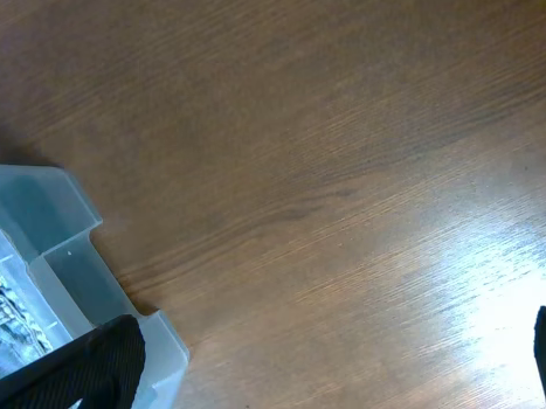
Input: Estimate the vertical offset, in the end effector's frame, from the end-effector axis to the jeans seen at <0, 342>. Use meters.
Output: Move 0.145 m down.
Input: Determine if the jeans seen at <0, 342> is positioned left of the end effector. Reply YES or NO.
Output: YES.
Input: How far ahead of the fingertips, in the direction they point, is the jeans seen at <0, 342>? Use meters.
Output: Still 0.137 m.
